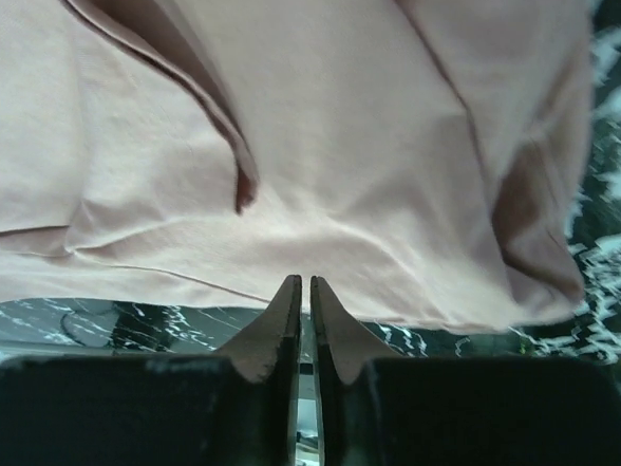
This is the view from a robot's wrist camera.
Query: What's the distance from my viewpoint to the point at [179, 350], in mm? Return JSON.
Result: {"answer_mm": 489}
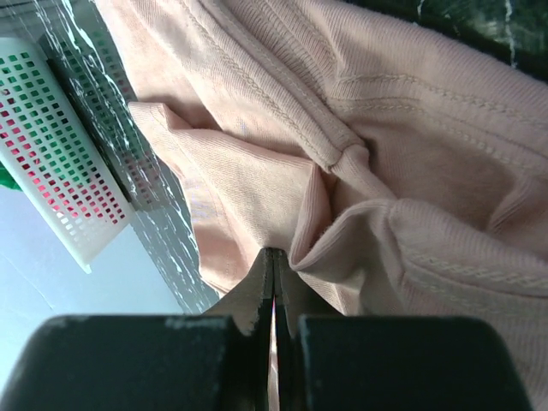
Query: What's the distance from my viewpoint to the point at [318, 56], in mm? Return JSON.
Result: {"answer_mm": 97}
